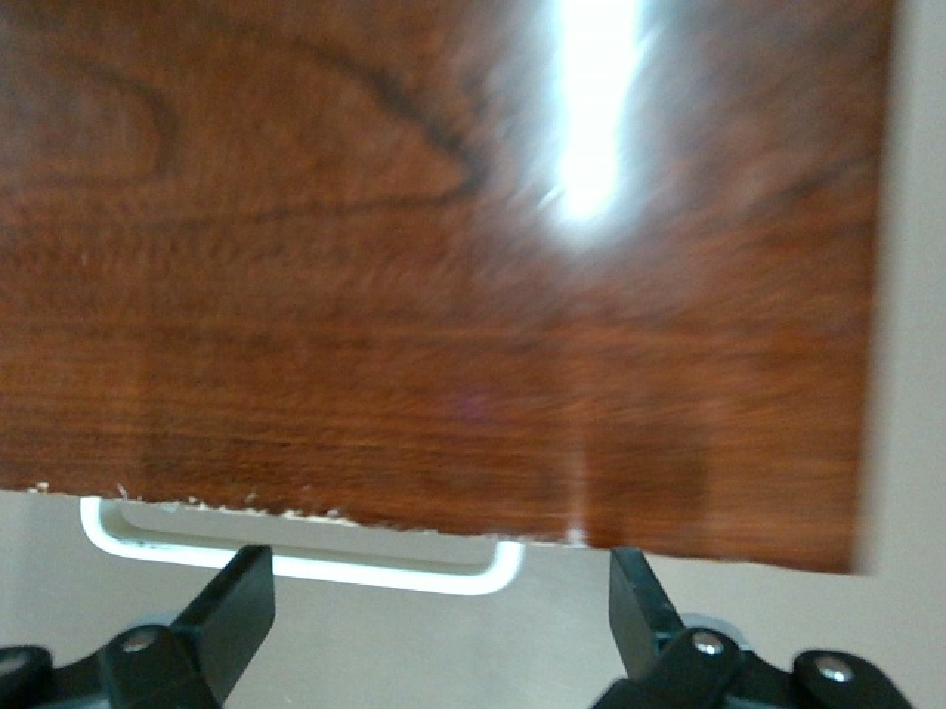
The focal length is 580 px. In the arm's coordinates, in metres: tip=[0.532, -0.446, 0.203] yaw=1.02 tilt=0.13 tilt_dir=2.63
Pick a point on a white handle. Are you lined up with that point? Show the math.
White handle: pixel (478, 576)
Where the gripper would land: (441, 577)
Error right in the image ≈ 0.010 m
Error up in the image ≈ -0.020 m
Image right, in the arm's axes = (cos(yaw), sin(yaw)) = (cos(1.02), sin(1.02)) = (0.523, 0.852)
Image up, in the arm's axes = (-sin(yaw), cos(yaw)) = (-0.852, 0.523)
Move = error right × image right + error up × image up = 0.010 × (0.523, 0.852) + (-0.020) × (-0.852, 0.523) = (0.022, -0.002) m
Target = tip + move = (0.532, -0.446) + (0.022, -0.002) = (0.554, -0.448) m
Length of the move = √(0.022² + (-0.002)²) = 0.022 m
Lined up (within 0.02 m)? 0.022 ≥ 0.02, so no
